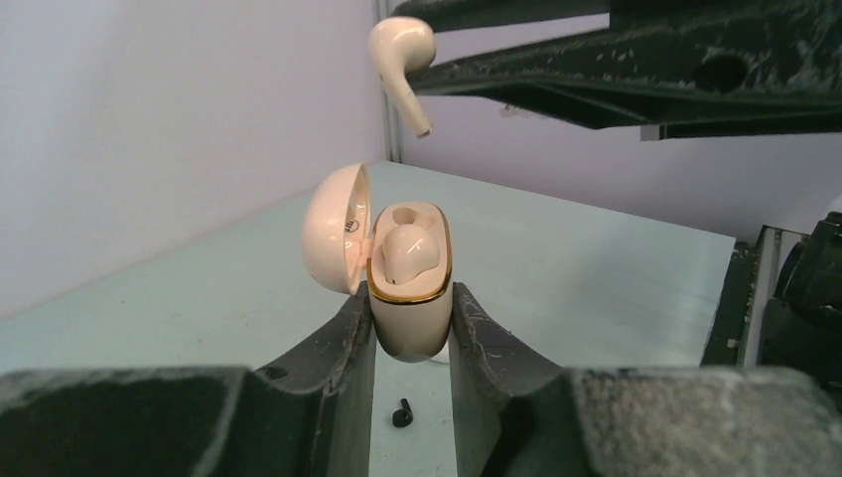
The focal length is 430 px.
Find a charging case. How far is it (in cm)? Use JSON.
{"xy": [343, 250], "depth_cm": 10.0}
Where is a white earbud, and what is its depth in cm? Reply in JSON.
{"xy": [410, 247], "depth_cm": 10.8}
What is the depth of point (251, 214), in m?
0.77
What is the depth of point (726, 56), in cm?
8.9
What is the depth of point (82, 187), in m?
0.56
